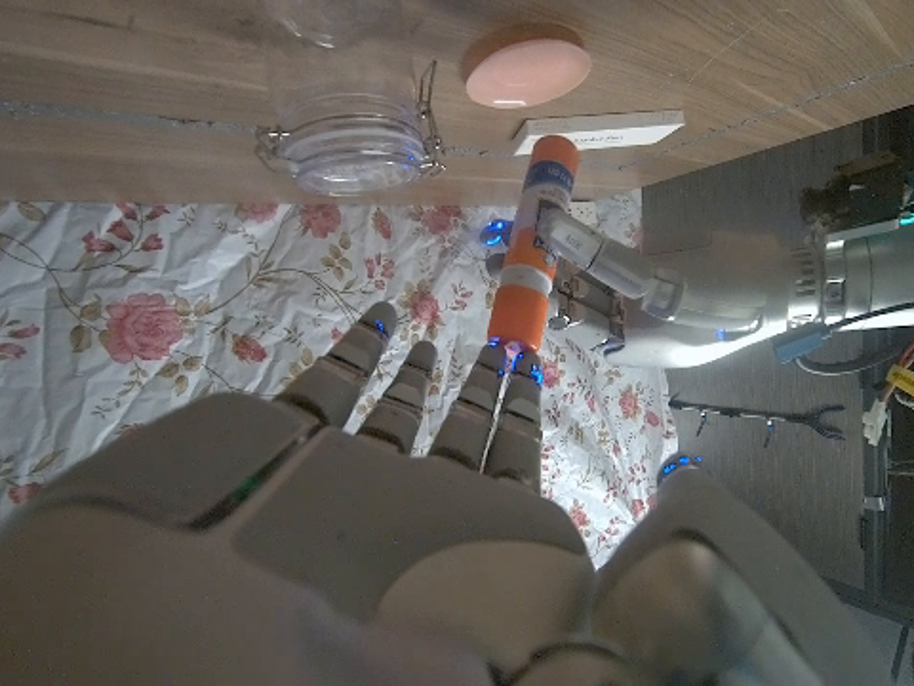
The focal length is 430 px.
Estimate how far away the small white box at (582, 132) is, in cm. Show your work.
Actual size: about 19.8 cm
Edges: (514, 138), (682, 125)
Size in the image = sqrt((682 - 514)^2 + (138 - 125)^2) = 169 px
Distance from the camera = focal length * actual size / size in the image = 430 * 19.8 / 169 = 50.4 cm
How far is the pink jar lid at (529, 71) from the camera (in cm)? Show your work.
Actual size: about 9.4 cm
Edges: (467, 81), (590, 62)
Size in the image = sqrt((590 - 467)^2 + (81 - 62)^2) = 124 px
Distance from the camera = focal length * actual size / size in the image = 430 * 9.4 / 124 = 32.6 cm
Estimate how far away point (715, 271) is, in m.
0.216
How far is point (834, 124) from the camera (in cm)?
63.4
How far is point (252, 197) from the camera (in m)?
0.568
